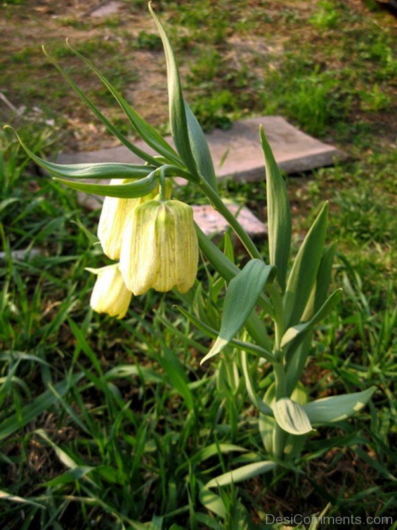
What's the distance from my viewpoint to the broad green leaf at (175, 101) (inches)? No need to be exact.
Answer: Its depth is about 18 in.
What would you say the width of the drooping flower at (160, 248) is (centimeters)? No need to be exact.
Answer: Roughly 4 cm.
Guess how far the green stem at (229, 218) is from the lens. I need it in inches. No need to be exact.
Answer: About 19 in from the camera.
